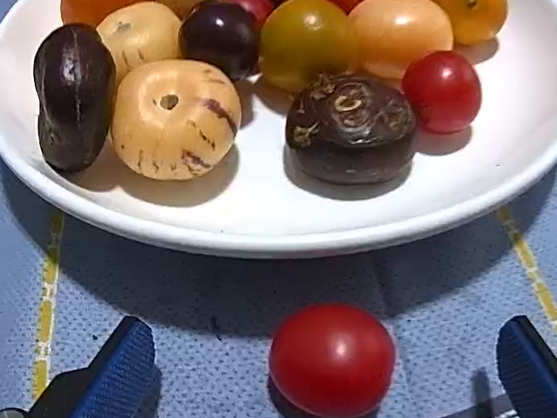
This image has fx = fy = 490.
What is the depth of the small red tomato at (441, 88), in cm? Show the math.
Real size ≈ 2.9 cm
Endpoints: (427, 55), (461, 132)
Size in the image = √((461 − 427)² + (132 − 55)²) = 84 px
Distance from the camera = focal length × real size ÷ size in the image = 490 × 2.9 ÷ 84 = 16.9 cm
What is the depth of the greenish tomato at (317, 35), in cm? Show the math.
Real size ≈ 3.5 cm
Endpoints: (261, 62), (349, 21)
Size in the image = √((349 − 261)² + (62 − 21)²) = 97 px
Distance from the camera = focal length × real size ÷ size in the image = 490 × 3.5 ÷ 97 = 17.7 cm
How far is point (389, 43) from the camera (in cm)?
17.7
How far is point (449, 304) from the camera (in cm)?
14.2
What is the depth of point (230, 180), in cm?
15.8
